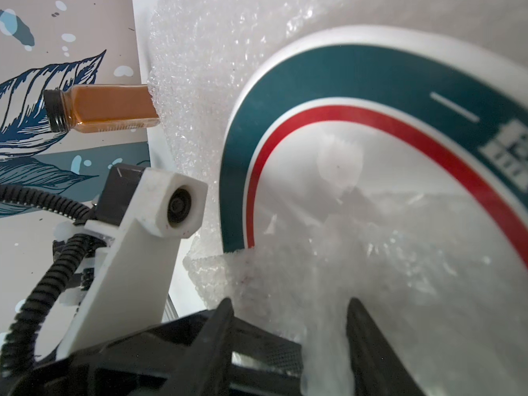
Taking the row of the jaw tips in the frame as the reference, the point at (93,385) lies below it.
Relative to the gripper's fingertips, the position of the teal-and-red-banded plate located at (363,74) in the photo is higher.
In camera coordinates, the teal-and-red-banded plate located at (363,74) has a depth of 3.1 in.
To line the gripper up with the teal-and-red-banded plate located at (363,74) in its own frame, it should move 0.9 in to the right and 2.9 in up.
